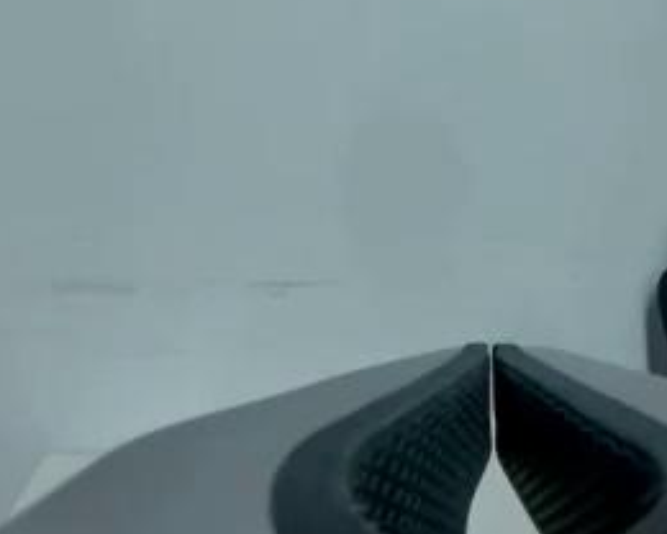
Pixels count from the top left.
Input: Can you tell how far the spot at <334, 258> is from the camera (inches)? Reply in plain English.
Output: Seen from the camera, the spot at <334, 258> lies at a depth of 24.3 inches.
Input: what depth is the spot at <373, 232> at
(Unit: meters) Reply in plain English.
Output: Seen from the camera, the spot at <373, 232> lies at a depth of 0.617 meters.
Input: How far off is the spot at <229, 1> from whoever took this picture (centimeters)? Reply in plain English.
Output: The depth of the spot at <229, 1> is 51.7 centimeters.
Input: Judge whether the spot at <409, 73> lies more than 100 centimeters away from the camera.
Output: no
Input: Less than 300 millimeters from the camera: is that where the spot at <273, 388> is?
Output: no
